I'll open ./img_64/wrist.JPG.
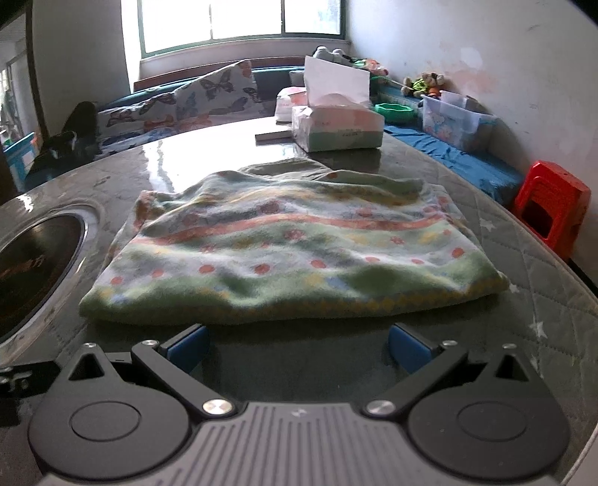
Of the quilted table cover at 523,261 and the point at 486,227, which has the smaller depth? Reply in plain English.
The quilted table cover at 523,261 is closer.
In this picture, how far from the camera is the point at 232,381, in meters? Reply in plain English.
Maybe 0.138 meters.
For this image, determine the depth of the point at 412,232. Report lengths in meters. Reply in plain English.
Roughly 0.210 meters.
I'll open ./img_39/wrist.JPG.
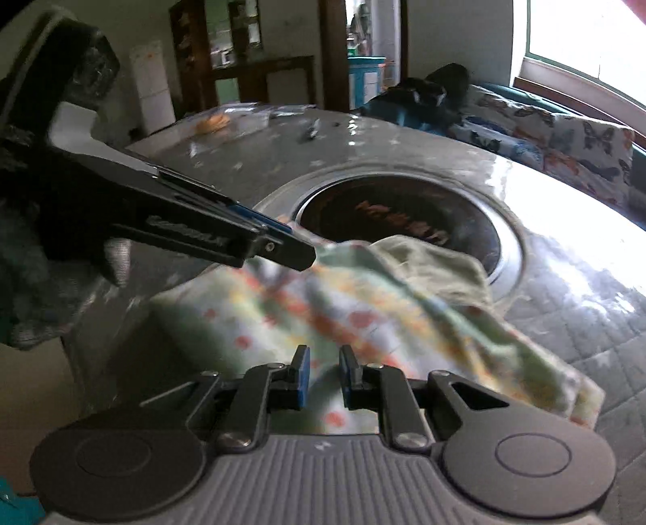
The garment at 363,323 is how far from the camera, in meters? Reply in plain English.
I'd estimate 0.188 meters.
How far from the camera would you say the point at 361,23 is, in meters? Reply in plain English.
About 2.896 meters from the camera.
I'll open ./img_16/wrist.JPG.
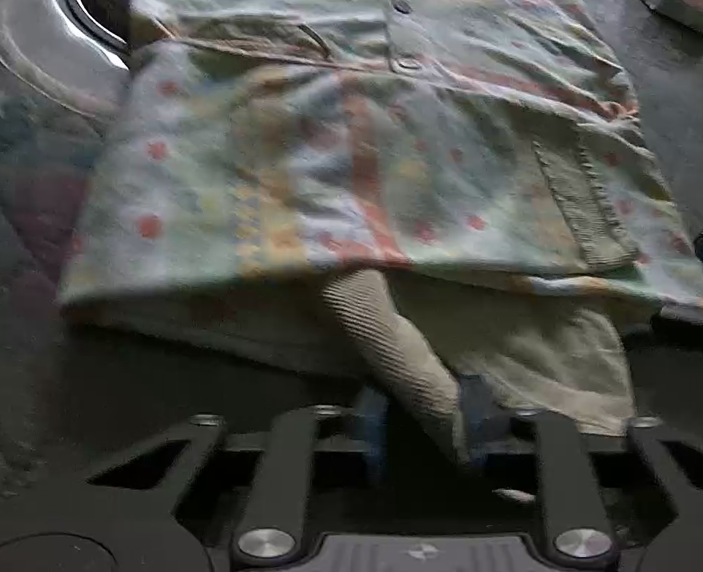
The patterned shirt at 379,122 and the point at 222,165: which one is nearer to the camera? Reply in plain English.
The point at 222,165 is closest.
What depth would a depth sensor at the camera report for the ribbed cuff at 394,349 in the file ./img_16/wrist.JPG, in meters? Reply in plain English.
It's roughly 0.158 meters from the lens.
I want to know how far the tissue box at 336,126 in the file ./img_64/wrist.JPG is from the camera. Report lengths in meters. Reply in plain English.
Around 0.354 meters.
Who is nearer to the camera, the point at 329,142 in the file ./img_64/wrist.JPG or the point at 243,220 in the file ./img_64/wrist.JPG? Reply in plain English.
The point at 243,220 in the file ./img_64/wrist.JPG, it seems.
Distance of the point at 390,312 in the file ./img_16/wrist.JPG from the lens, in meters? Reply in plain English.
0.170 meters or so.
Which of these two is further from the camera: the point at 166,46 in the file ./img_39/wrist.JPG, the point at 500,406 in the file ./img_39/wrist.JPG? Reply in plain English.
The point at 166,46 in the file ./img_39/wrist.JPG is more distant.
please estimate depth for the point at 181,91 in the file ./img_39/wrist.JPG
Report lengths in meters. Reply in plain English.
I'd say 3.492 meters.
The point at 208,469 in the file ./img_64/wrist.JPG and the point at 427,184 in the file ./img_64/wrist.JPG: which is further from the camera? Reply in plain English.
It would be the point at 427,184 in the file ./img_64/wrist.JPG.
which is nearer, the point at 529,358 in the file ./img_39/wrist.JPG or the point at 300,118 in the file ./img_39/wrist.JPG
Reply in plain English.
The closer one is the point at 529,358 in the file ./img_39/wrist.JPG.
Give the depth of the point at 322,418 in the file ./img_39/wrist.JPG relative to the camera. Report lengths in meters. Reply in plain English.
0.144 meters.
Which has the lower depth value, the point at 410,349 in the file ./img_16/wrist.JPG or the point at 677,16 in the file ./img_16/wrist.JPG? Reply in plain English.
It's the point at 410,349 in the file ./img_16/wrist.JPG.
